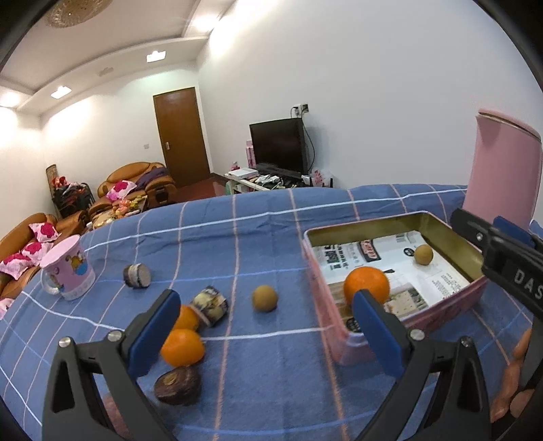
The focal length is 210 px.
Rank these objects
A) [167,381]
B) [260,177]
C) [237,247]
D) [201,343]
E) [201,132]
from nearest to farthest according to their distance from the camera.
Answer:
[167,381]
[201,343]
[237,247]
[260,177]
[201,132]

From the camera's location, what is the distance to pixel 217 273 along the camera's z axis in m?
0.265

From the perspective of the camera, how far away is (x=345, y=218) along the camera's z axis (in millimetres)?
285

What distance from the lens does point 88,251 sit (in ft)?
1.097

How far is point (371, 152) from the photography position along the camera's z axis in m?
1.086

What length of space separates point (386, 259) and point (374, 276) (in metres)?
0.088

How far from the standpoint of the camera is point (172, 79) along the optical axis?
3.064 meters

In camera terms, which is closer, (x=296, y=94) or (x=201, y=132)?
(x=296, y=94)

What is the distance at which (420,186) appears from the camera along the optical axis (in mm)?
292

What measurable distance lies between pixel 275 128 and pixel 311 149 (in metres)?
0.360

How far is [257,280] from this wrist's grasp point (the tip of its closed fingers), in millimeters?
119

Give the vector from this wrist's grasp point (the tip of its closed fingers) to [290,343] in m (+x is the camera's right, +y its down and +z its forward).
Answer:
(0.023, 0.064, 0.034)

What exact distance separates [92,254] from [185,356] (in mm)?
357

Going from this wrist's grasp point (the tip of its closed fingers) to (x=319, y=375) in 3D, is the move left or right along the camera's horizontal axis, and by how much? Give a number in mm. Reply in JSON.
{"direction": "right", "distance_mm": 43}

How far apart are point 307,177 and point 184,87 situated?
12.254 ft

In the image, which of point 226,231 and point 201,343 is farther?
point 226,231

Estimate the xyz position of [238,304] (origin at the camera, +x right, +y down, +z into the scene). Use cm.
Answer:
(-2.9, 7.9, 21.4)

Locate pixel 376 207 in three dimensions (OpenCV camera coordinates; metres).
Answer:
(0.169, -0.037, 0.282)

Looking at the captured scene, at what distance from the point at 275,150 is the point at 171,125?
299.8 centimetres

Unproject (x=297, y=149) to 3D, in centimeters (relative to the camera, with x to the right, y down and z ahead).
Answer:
(24.2, -62.5, 147.3)

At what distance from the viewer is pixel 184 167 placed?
393.1 centimetres

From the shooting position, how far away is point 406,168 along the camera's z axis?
91.5 centimetres

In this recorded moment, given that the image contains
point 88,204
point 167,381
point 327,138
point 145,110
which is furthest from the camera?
point 145,110

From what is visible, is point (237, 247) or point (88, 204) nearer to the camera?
point (237, 247)

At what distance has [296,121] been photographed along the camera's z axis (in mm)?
1346

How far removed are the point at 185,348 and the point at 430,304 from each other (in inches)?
9.55

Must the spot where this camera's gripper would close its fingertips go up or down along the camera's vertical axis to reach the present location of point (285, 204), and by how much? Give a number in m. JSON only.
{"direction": "up", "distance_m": 0.076}
